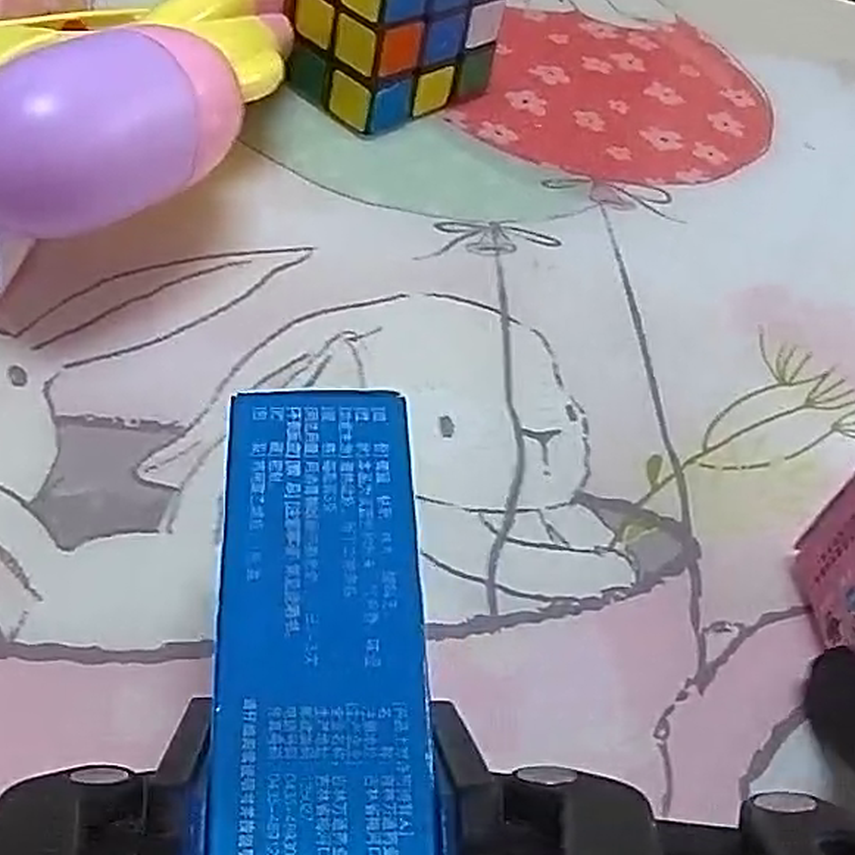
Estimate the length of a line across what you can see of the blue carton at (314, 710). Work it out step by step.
Actual span ≈ 2.4 cm
Endpoints: (214, 711), (427, 709)
Apparent span = sqrt((427 - 214)^2 + (711 - 709)^2) = 213 px
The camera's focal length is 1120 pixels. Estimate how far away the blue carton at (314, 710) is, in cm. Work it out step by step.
Depth = focal length * actual span / apparent span = 1120 * 2.4 / 213 = 12.6 cm
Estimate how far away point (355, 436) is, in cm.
15.4
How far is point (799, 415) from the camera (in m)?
0.238
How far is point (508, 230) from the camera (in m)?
0.266
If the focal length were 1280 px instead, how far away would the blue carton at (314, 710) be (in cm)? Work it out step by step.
Depth = focal length * actual span / apparent span = 1280 * 2.4 / 213 = 14.4 cm
